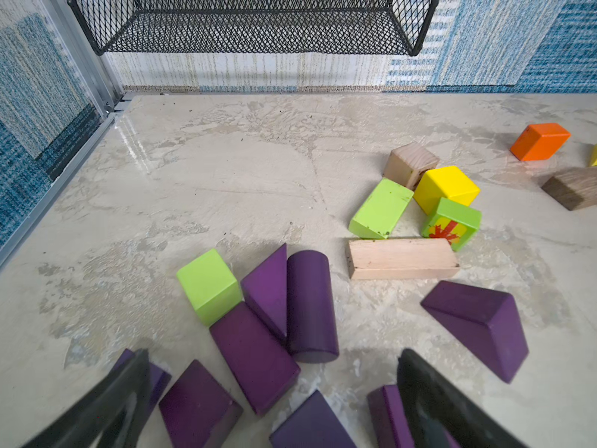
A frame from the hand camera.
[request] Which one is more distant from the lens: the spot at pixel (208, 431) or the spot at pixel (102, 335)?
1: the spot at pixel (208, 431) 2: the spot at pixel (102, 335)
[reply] 2
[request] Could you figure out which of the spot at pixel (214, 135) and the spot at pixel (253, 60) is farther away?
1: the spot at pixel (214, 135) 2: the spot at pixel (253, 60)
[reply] 2
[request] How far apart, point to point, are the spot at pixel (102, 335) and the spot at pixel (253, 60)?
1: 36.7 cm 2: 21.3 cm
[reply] 1
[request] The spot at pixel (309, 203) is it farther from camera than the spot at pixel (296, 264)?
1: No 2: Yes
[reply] 2
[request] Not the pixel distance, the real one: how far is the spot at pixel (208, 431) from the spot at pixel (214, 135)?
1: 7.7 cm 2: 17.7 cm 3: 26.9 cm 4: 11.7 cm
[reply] 3
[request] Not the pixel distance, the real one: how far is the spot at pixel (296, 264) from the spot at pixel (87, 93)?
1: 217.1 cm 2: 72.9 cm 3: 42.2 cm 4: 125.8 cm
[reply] 3
